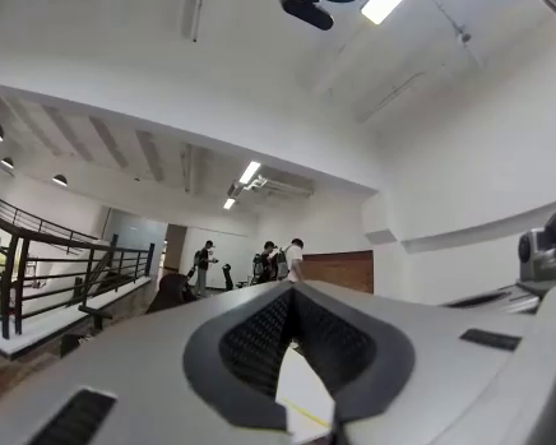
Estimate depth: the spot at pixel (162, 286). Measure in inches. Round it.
Roughly 48 inches from the viewpoint.
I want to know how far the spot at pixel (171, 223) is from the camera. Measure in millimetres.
Depth: 5297 millimetres.
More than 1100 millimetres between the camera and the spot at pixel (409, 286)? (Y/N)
Y
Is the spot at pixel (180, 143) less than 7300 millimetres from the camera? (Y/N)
Y
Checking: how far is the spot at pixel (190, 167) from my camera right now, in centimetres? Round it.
I'd estimate 409 centimetres.
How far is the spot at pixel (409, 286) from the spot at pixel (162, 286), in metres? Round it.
approx 2.33 metres
